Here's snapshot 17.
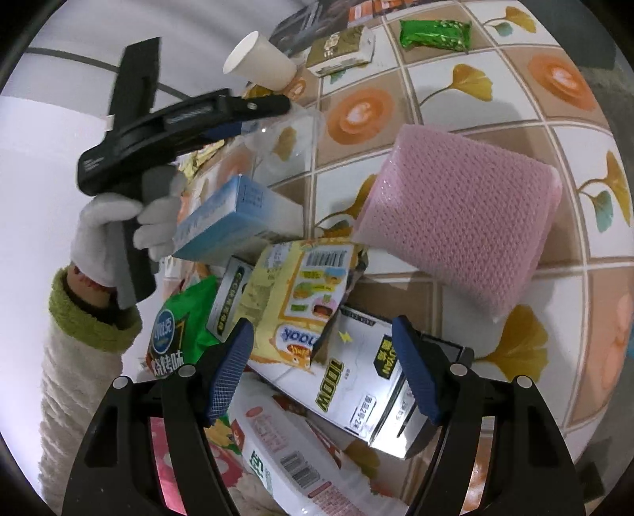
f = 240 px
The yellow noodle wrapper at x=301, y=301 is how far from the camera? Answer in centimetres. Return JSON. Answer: {"result_cm": 14.8}
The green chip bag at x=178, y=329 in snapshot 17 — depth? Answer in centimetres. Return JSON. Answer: {"result_cm": 23.7}
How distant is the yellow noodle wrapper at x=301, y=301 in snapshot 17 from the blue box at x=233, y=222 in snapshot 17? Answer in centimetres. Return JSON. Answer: {"result_cm": 7.5}
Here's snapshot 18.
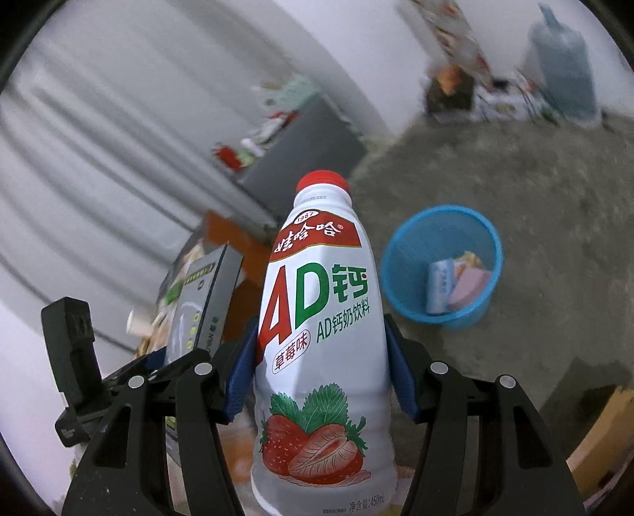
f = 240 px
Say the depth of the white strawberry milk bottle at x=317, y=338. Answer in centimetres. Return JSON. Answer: {"result_cm": 8.3}
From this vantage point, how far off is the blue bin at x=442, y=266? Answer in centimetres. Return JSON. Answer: {"result_cm": 54.8}
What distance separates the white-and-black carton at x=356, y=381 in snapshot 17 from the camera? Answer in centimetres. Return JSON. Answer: {"result_cm": 12.8}
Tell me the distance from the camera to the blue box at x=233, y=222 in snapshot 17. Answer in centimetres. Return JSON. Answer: {"result_cm": 16.7}
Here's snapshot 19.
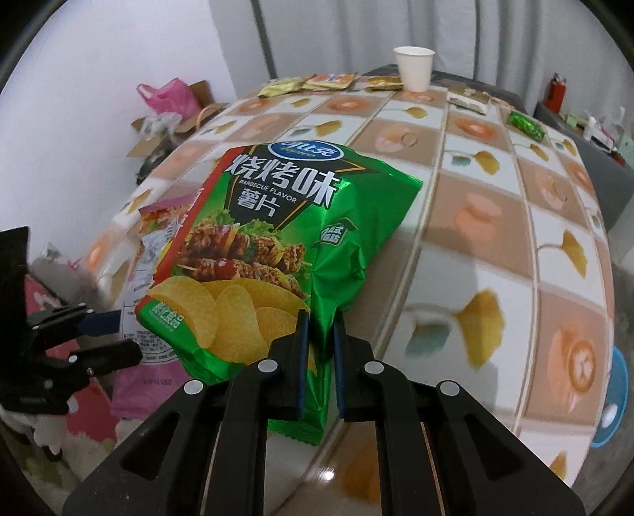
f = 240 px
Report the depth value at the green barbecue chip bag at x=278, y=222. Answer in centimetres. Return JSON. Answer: {"result_cm": 12.7}
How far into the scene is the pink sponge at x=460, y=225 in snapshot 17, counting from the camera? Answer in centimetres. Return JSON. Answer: {"result_cm": 11.3}
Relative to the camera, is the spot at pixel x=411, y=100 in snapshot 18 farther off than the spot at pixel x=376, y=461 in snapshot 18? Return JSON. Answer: {"result": true}
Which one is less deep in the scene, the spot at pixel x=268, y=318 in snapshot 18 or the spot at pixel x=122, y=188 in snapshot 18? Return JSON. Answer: {"result": "spot at pixel x=268, y=318 in snapshot 18"}
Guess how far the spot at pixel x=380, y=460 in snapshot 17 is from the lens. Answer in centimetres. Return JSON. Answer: {"result_cm": 13.1}
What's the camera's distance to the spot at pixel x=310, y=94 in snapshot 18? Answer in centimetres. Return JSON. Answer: {"result_cm": 95.9}
